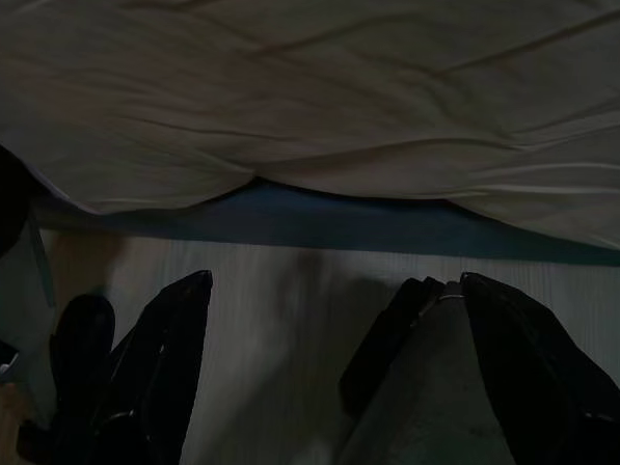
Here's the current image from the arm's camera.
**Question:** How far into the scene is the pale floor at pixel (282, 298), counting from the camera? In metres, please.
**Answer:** 0.519m.

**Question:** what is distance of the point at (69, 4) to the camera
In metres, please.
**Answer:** 0.118m.

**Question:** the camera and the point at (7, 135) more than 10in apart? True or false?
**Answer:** False.

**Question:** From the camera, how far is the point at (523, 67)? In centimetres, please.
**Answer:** 13.1cm.

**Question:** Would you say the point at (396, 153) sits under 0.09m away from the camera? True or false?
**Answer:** False.

